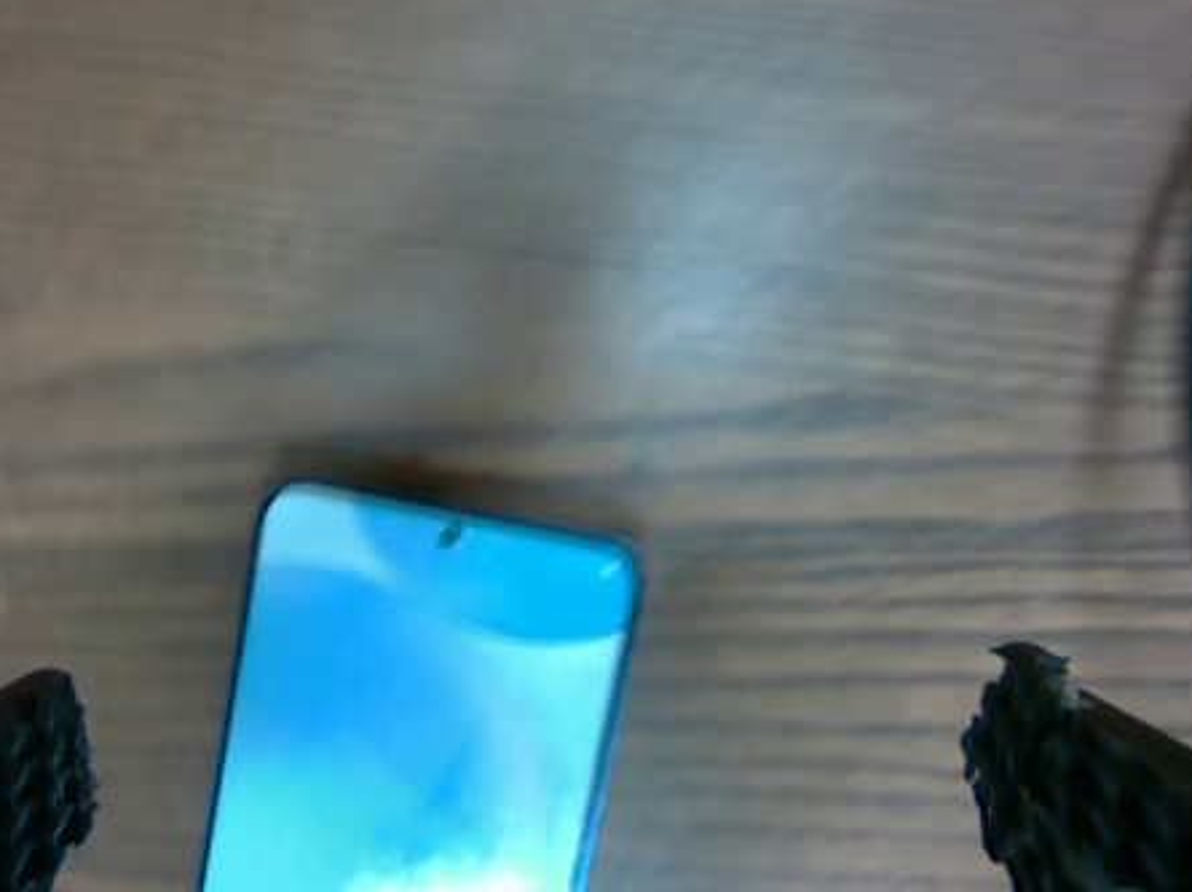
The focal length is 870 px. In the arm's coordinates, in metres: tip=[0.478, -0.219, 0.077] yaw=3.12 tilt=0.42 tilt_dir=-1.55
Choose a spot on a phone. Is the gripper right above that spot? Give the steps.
Phone: at (435, 620)
Where the gripper would land: (506, 578)
Error right in the picture ≈ -0.013 m
Error up in the picture ≈ -0.008 m
Picture right, in the arm's axes = (cos(yaw), sin(yaw)) = (cos(3.12), sin(3.12)) = (-1.000, 0.022)
Picture up, in the arm's axes = (-sin(yaw), cos(yaw)) = (-0.022, -1.000)
Move = error right · picture right + error up · picture up = -0.013 · (-1.000, 0.022) + (-0.008) · (-0.022, -1.000) = (0.013, 0.008) m
Goal = tip + move = (0.478, -0.219) + (0.013, 0.008) = (0.491, -0.211) m
Length of the move = √(0.013² + 0.008²) = 0.015 m
Lined up (within 0.02 m)? 0.015 < 0.02, so yes
